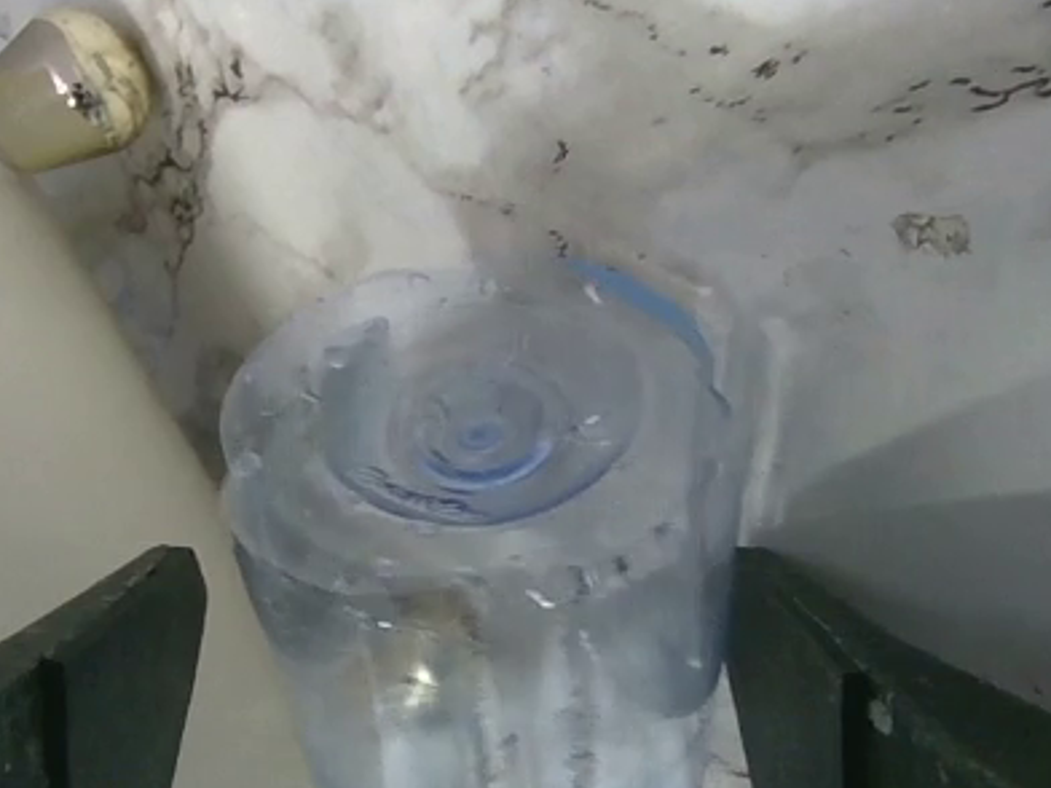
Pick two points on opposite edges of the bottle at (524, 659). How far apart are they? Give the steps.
Real span: about 5.2 cm
Endpoints: (280, 659), (719, 659)
Apparent span = 719 - 280 = 439 px
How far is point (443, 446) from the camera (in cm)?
12.1
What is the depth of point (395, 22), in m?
0.147
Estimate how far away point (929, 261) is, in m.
0.105
